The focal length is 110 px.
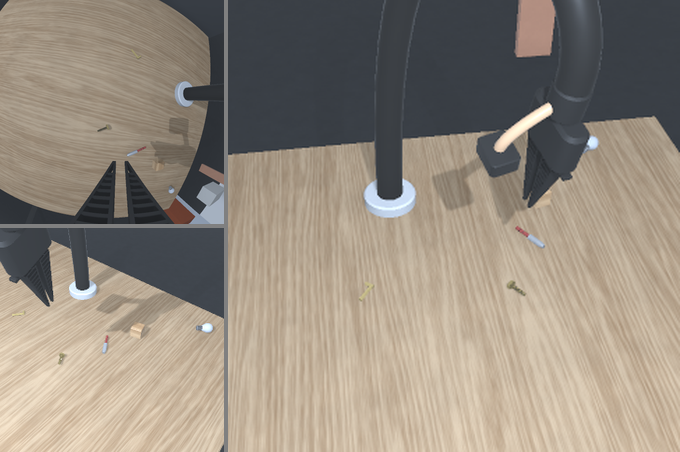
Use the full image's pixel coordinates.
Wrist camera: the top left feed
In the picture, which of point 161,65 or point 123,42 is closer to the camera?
point 123,42

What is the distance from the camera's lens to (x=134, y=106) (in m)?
0.308

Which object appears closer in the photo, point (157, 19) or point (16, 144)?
point (16, 144)

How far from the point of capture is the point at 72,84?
273 mm

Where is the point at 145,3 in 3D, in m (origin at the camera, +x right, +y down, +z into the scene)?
(0.116, -0.440, 0.285)

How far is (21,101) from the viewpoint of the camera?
0.249 metres

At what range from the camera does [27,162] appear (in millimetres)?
261

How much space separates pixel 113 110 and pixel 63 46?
233mm

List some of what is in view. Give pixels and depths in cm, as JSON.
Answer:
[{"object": "plug", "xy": [135, 151], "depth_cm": 30.9}, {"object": "bolt", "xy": [104, 128], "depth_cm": 28.8}, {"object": "bulb", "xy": [171, 190], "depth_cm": 34.5}, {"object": "hex key", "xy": [135, 55], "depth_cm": 29.1}]

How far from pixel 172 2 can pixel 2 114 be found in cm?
78.4

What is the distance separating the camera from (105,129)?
0.298 meters

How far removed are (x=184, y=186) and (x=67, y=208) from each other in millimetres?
2349

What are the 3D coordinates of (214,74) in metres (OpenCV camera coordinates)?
(2.052, -0.780, 1.501)

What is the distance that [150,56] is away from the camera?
0.305 m

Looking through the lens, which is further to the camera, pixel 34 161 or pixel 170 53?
pixel 170 53

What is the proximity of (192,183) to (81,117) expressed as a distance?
2.716m

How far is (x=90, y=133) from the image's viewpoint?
29.2 cm

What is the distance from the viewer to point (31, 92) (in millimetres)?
253
